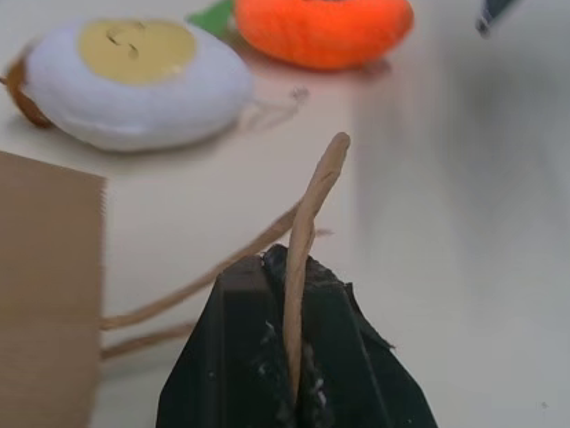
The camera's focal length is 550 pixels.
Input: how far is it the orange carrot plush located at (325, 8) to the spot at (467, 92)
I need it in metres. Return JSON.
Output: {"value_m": 0.085}
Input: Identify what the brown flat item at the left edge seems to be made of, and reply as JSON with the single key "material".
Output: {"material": "paper"}
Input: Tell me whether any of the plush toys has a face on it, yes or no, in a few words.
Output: Yes, one does.
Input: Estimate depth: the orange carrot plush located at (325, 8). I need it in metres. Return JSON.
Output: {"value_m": 0.257}
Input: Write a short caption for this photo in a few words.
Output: Gripper by a twisted brown handle
